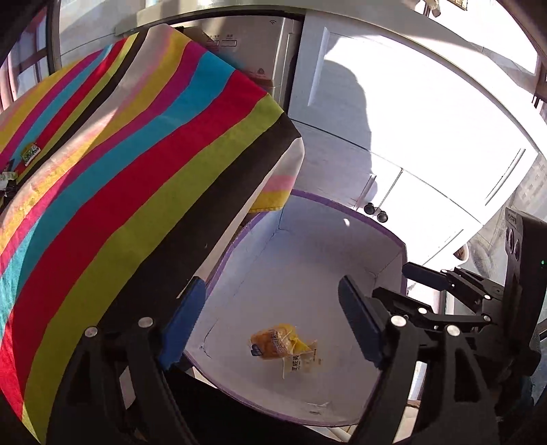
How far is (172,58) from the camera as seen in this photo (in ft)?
0.827

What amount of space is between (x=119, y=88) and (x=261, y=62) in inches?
10.98

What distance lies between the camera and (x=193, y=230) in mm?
157

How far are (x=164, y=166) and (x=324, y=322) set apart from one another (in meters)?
0.332

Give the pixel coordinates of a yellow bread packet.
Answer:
[269,344]

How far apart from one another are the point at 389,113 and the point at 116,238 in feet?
1.407

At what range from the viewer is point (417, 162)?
326mm

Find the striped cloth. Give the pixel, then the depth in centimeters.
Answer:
[119,154], 19.8 centimeters

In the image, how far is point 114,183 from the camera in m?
0.168

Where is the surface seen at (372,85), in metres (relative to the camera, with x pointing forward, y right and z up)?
(0.279, 0.175, 0.244)

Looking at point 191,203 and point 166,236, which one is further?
point 191,203

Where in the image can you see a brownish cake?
[303,360]

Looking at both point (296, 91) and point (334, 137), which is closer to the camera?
point (296, 91)

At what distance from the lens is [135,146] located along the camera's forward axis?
20.8cm

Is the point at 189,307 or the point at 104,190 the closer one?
the point at 189,307

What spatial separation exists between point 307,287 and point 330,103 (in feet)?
1.139

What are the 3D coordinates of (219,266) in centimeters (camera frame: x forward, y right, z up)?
(25.5, -6.7, -5.2)

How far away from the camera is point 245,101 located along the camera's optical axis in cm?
27.6

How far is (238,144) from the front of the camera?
0.729 ft

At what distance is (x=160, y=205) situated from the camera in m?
0.158
